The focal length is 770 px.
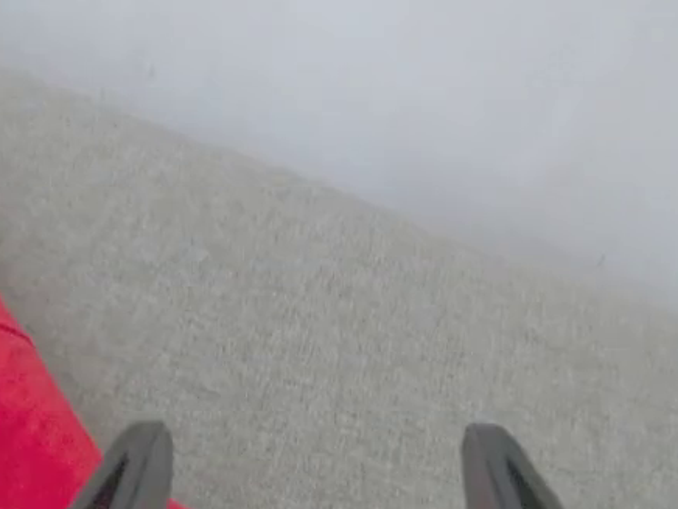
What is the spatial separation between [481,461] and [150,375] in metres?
0.118

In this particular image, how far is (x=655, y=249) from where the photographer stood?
41.3 centimetres

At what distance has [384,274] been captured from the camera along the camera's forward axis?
0.814 feet

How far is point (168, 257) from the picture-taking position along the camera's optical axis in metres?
0.232

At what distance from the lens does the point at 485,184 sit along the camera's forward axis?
418mm

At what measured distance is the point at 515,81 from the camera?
38.0 cm

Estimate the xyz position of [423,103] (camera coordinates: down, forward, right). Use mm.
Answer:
(-73, 400, 42)

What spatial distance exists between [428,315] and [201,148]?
10.5 centimetres

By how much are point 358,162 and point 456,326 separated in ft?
0.686

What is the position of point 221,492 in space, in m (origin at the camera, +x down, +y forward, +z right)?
(0.056, 0.175, -0.028)

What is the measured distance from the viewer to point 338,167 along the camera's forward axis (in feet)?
1.437

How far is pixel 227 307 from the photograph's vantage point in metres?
0.221

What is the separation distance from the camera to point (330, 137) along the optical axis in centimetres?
42.8

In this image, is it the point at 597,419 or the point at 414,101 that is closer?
the point at 597,419

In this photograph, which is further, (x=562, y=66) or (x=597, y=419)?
(x=562, y=66)

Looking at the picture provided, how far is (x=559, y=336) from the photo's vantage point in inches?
9.59

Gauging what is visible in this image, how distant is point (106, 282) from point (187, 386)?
43 mm

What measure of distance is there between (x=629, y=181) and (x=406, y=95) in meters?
0.118

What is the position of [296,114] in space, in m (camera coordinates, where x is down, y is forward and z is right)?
(-0.072, 0.426, -0.023)

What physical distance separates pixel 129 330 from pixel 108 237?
1.54 inches
